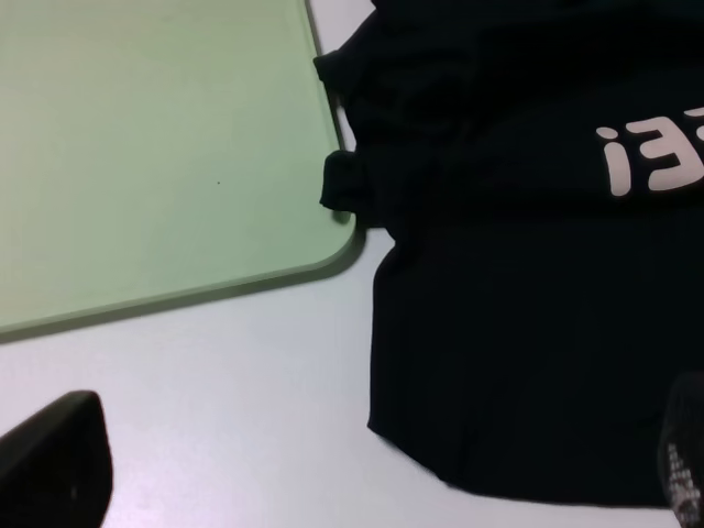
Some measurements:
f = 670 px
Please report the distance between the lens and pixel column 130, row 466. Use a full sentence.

In camera coordinates, pixel column 130, row 466 has a depth of 36.3 cm.

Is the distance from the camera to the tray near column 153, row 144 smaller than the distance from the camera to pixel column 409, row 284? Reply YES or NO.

NO

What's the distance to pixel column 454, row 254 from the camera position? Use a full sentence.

Pixel column 454, row 254 is at a depth of 41.4 cm.

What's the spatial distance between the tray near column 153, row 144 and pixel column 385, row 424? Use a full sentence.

The straight-line distance between the tray near column 153, row 144 and pixel column 385, row 424 is 26.1 cm.

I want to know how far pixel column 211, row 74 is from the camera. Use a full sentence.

From the viewpoint of this photo, pixel column 211, row 74 is 51.1 cm away.

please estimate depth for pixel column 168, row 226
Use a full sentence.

The depth at pixel column 168, row 226 is 44.1 cm.

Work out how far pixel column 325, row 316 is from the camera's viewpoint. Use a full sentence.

Pixel column 325, row 316 has a depth from the camera of 40.1 cm.

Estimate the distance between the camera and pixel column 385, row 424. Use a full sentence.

The range from the camera to pixel column 385, row 424 is 36.1 cm.

